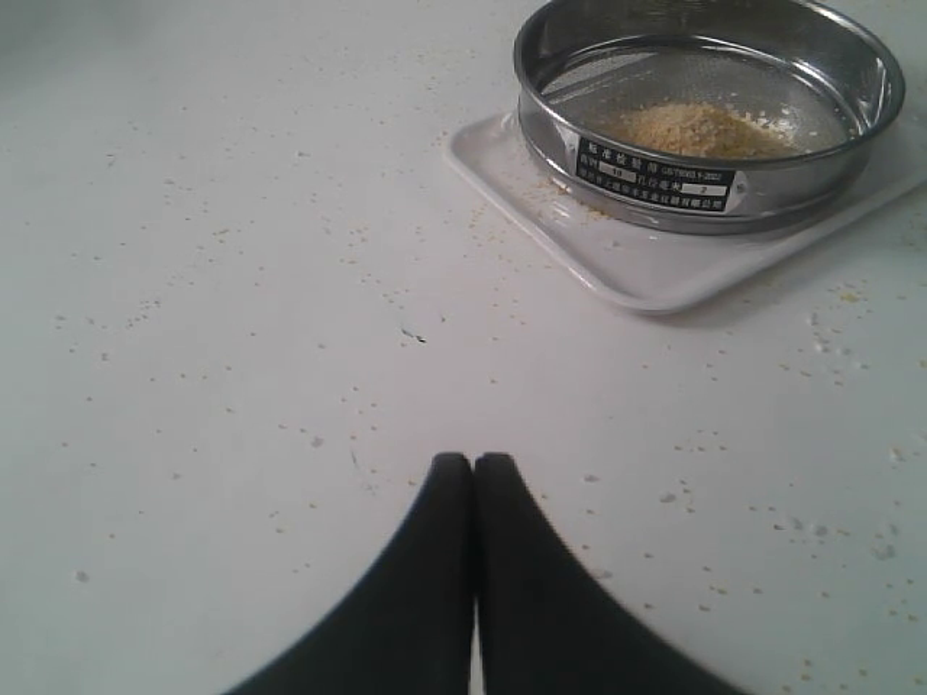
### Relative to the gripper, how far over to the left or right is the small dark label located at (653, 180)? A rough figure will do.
90 mm to the right, more or less.

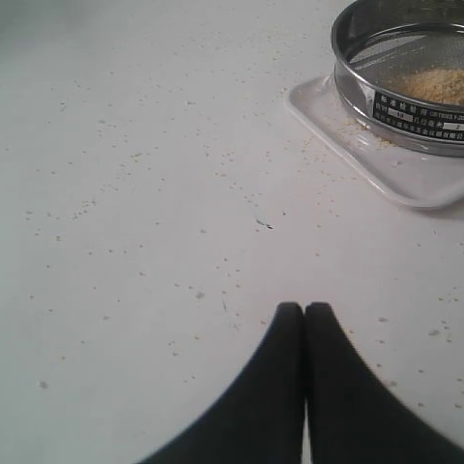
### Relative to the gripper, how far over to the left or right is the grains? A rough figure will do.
123 mm to the right, more or less.

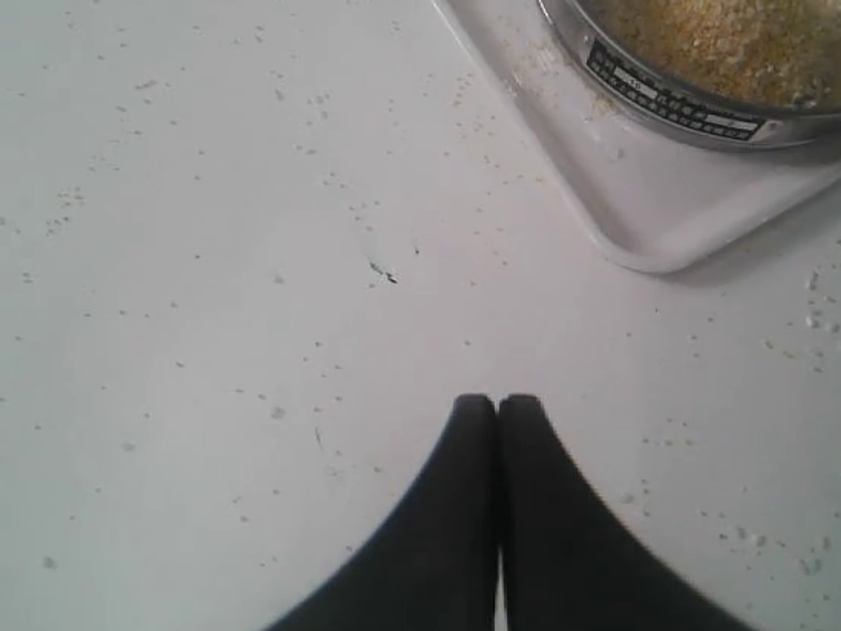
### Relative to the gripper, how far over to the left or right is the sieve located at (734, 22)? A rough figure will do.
105 mm to the right, more or less.

